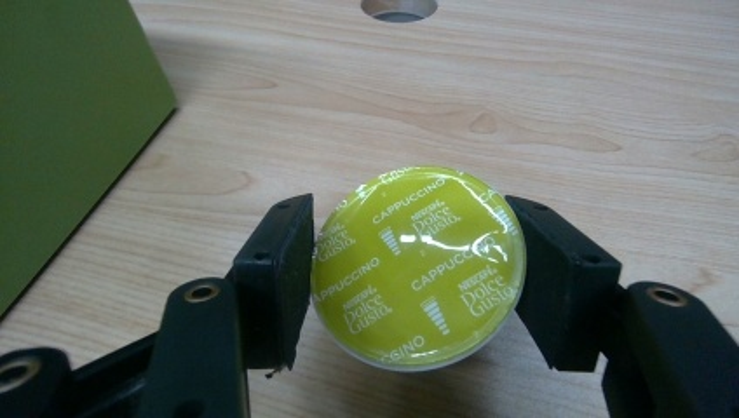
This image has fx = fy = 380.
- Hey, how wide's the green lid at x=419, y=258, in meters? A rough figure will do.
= 0.04
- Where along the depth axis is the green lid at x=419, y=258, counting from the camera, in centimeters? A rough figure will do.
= 8
